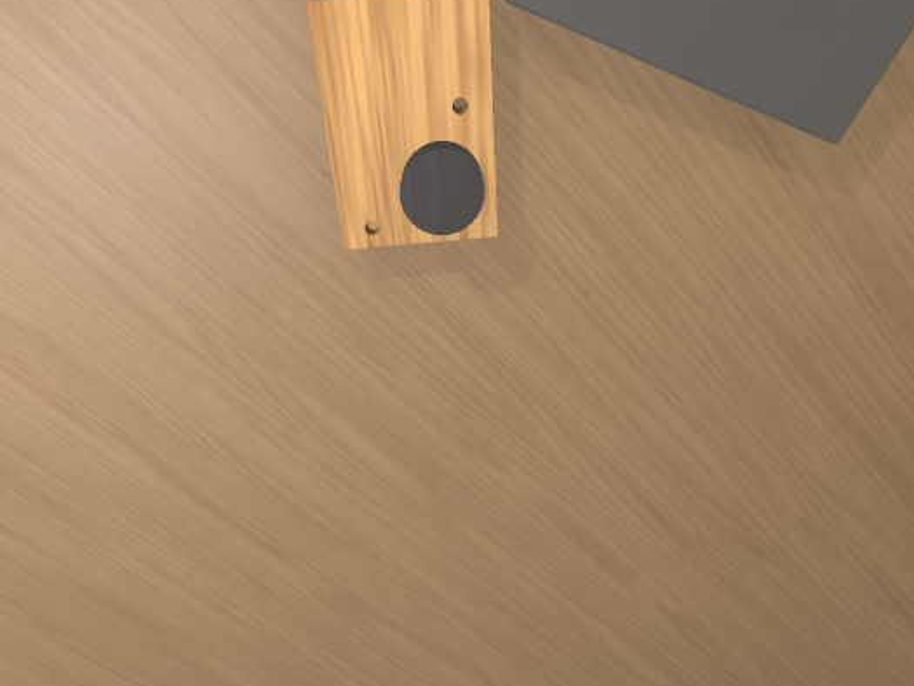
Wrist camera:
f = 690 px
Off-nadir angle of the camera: 26°
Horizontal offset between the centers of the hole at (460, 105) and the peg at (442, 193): 0.03 m
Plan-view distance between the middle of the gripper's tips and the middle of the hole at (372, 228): 0.03 m
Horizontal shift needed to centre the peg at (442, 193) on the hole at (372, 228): 0.03 m
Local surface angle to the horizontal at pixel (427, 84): 0°
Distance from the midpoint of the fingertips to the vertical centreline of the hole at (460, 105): 0.05 m
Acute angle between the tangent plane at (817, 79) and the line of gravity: 90°
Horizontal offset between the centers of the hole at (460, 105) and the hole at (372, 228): 0.06 m
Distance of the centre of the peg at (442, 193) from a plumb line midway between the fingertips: 0.02 m
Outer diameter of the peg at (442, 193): 0.03 m
